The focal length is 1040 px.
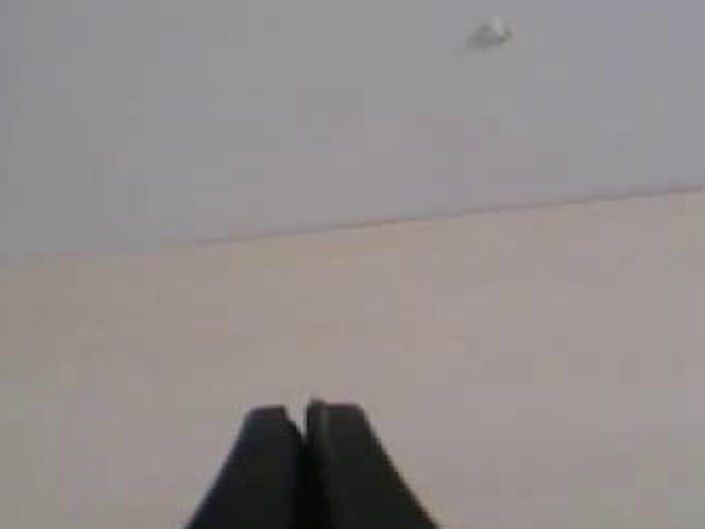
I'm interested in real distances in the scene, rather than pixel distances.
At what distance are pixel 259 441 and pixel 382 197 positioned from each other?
578mm

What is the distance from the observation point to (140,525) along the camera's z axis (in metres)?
0.447

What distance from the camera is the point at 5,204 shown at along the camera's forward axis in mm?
657

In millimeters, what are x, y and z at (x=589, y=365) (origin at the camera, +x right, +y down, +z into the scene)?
(117, 49, 531)

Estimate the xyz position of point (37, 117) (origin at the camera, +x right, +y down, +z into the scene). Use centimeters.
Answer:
(-19.4, -9.0, 62.7)

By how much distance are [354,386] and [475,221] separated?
0.666 ft

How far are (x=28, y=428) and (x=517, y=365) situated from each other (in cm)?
24.7

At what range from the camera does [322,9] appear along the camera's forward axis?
607mm

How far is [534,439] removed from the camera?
1.577 ft

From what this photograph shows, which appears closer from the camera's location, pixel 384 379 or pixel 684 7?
pixel 384 379

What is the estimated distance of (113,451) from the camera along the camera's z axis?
49.5 centimetres

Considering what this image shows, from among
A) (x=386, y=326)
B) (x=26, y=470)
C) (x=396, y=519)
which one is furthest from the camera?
(x=386, y=326)

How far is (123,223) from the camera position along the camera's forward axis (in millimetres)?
672

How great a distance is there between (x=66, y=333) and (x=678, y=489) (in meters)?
0.340

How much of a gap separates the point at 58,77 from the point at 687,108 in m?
0.390

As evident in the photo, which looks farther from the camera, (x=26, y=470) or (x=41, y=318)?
(x=41, y=318)

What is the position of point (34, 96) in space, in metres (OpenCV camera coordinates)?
(-0.193, -0.102, 0.620)

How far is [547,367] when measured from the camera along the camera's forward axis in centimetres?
53.2

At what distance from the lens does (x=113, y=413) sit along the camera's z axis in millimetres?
522

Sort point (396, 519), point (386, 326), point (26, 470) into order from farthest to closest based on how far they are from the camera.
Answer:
point (386, 326)
point (26, 470)
point (396, 519)

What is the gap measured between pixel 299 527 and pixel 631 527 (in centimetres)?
36.0

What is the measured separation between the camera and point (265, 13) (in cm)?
60.5
